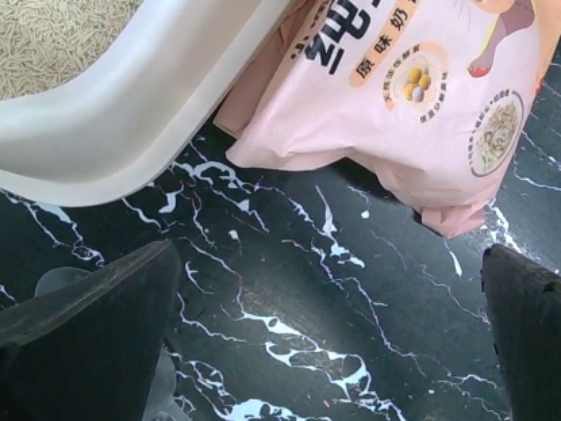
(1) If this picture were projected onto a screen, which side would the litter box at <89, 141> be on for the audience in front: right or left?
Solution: left
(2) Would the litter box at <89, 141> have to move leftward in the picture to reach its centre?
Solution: no
